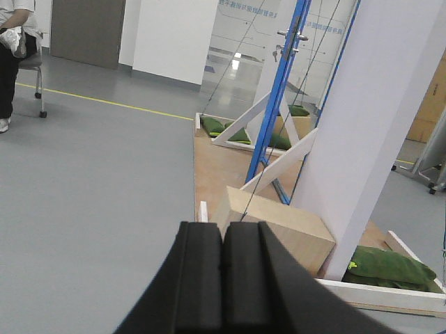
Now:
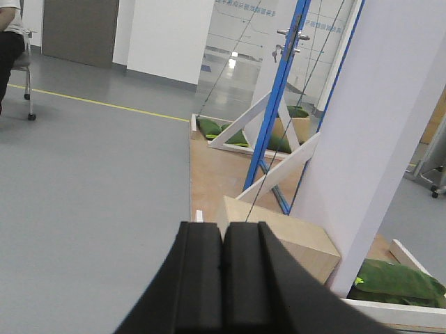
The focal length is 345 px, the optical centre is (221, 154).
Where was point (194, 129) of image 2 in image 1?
[197, 127]
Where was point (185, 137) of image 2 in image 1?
[189, 135]
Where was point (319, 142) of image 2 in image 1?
[317, 137]
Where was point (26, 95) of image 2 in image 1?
[37, 94]
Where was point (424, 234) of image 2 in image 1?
[419, 227]
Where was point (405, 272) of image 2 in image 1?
[396, 258]
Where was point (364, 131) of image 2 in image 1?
[357, 125]
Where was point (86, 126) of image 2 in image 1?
[94, 123]
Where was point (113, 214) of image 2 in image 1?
[123, 204]
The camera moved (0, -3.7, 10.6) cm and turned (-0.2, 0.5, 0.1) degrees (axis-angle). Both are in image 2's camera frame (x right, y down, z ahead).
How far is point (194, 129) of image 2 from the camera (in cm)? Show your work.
Match in image 1: (197, 127)
Lens distortion: small
Corrected for the turn = (197, 127) rotated by (0.2, -0.5, -0.1) degrees = (194, 126)
Disparity in y = 126 - 129 = -3 px, too small to triangulate
Estimated depth ~ 298.2 cm
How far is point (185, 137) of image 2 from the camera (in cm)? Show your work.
Match in image 1: (189, 135)
Lens distortion: small
Corrected for the turn = (189, 135) rotated by (0.2, -0.5, -0.1) degrees = (186, 134)
Disparity in y = 134 - 137 = -3 px, too small to triangulate
Estimated depth ~ 303.1 cm
